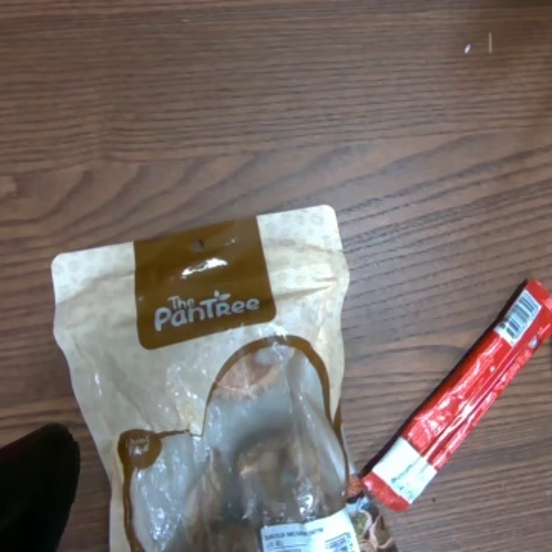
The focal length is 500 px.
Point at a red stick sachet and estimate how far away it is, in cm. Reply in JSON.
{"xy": [436, 430], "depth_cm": 28.6}
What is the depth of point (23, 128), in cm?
27.3
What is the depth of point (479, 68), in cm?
31.7
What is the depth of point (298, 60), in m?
0.300
